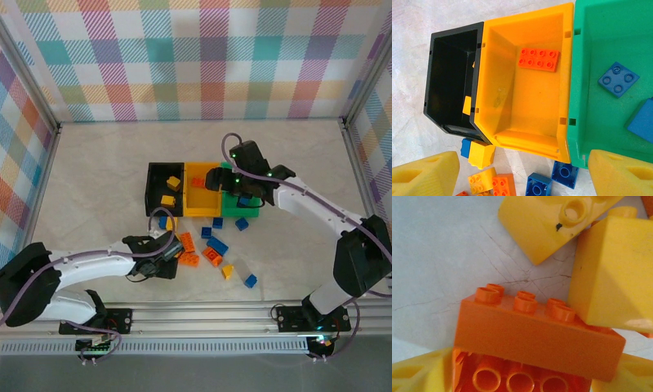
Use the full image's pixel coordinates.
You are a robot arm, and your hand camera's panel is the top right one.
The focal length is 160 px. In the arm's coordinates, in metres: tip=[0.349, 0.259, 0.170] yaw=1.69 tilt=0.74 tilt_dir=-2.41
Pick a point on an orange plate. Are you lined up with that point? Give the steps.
Orange plate: pixel (539, 59)
Spot straight below the gripper: (559, 141)
Error right in the image: about -0.042 m
Error up in the image: about 0.115 m
Image right, in the arm's axes = (cos(yaw), sin(yaw)) = (cos(1.69), sin(1.69)) = (-0.119, 0.993)
Image up, in the arm's axes = (-sin(yaw), cos(yaw)) = (-0.993, -0.119)
Move = error right * image right + error up * image up = -0.042 * (-0.119, 0.993) + 0.115 * (-0.993, -0.119) = (-0.109, -0.055) m
New position = tip + move = (0.349, 0.259) + (-0.109, -0.055) = (0.240, 0.204) m
Distance to move = sqrt((-0.109)^2 + (-0.055)^2) = 0.122 m
Lined up (within 0.02 m)? 0.122 >= 0.02, so no
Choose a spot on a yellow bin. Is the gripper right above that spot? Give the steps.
Yellow bin: pixel (494, 82)
Spot straight below the gripper: (559, 141)
Error right in the image: about -0.095 m
Error up in the image: about 0.076 m
Image right, in the arm's axes = (cos(yaw), sin(yaw)) = (cos(1.69), sin(1.69)) = (-0.119, 0.993)
Image up, in the arm's axes = (-sin(yaw), cos(yaw)) = (-0.993, -0.119)
Move = error right * image right + error up * image up = -0.095 * (-0.119, 0.993) + 0.076 * (-0.993, -0.119) = (-0.064, -0.103) m
New position = tip + move = (0.349, 0.259) + (-0.064, -0.103) = (0.285, 0.156) m
Distance to move = sqrt((-0.064)^2 + (-0.103)^2) = 0.121 m
Lined up (within 0.02 m)? 0.121 >= 0.02, so no
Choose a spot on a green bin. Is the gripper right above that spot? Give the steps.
Green bin: pixel (584, 82)
Spot straight below the gripper: (559, 141)
Error right in the image: about 0.025 m
Error up in the image: about 0.061 m
Image right, in the arm's axes = (cos(yaw), sin(yaw)) = (cos(1.69), sin(1.69)) = (-0.119, 0.993)
Image up, in the arm's axes = (-sin(yaw), cos(yaw)) = (-0.993, -0.119)
Move = error right * image right + error up * image up = 0.025 * (-0.119, 0.993) + 0.061 * (-0.993, -0.119) = (-0.064, 0.018) m
New position = tip + move = (0.349, 0.259) + (-0.064, 0.018) = (0.285, 0.277) m
Distance to move = sqrt((-0.064)^2 + 0.018^2) = 0.066 m
Lined up (within 0.02 m)? 0.066 >= 0.02, so no
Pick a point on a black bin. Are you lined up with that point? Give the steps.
Black bin: pixel (453, 53)
Spot straight below the gripper: (559, 141)
Error right in the image: about -0.208 m
Error up in the image: about 0.150 m
Image right, in the arm's axes = (cos(yaw), sin(yaw)) = (cos(1.69), sin(1.69)) = (-0.119, 0.993)
Image up, in the arm's axes = (-sin(yaw), cos(yaw)) = (-0.993, -0.119)
Move = error right * image right + error up * image up = -0.208 * (-0.119, 0.993) + 0.150 * (-0.993, -0.119) = (-0.124, -0.224) m
New position = tip + move = (0.349, 0.259) + (-0.124, -0.224) = (0.225, 0.035) m
Distance to move = sqrt((-0.124)^2 + (-0.224)^2) = 0.256 m
Lined up (within 0.02 m)? 0.256 >= 0.02, so no
